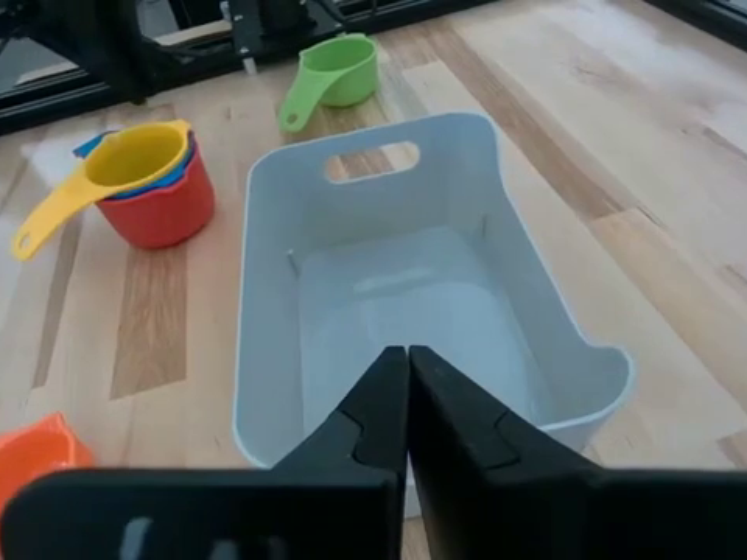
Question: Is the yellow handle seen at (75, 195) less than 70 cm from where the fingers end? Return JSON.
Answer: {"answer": true}

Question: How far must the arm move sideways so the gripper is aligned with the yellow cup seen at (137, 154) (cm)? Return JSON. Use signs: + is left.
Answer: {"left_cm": 18.2}

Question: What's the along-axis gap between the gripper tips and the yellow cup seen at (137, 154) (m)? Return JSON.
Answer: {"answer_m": 0.292}

